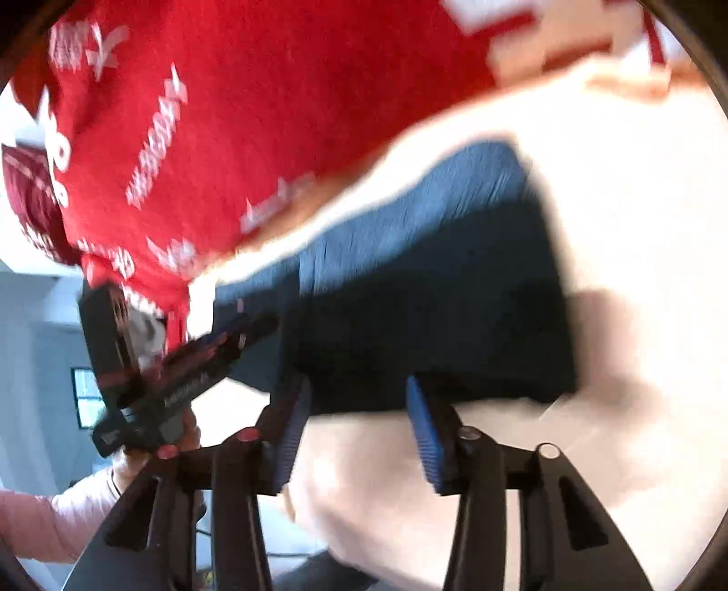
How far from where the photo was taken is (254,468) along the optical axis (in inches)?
2.62

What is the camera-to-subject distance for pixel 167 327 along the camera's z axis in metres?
1.165

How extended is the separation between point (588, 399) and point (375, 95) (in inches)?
11.75

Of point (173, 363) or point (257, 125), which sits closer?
point (173, 363)

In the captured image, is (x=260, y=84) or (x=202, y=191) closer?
(x=260, y=84)

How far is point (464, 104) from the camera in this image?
20.8 cm

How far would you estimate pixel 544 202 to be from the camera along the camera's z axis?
16.4 centimetres

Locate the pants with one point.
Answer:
(432,318)

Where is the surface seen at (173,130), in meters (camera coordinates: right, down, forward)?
(-0.225, -0.213, 0.234)

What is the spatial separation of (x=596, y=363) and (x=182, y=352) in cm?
26.9

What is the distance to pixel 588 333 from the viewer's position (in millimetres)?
134

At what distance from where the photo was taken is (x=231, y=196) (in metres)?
0.346

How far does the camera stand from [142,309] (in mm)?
1111

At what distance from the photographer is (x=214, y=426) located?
1.806ft

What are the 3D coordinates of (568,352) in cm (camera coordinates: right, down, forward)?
(12.9, 2.8, 13.9)

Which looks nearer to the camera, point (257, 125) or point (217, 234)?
point (257, 125)

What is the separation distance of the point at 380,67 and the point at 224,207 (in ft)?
0.981

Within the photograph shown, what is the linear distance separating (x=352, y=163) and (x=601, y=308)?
0.289 m
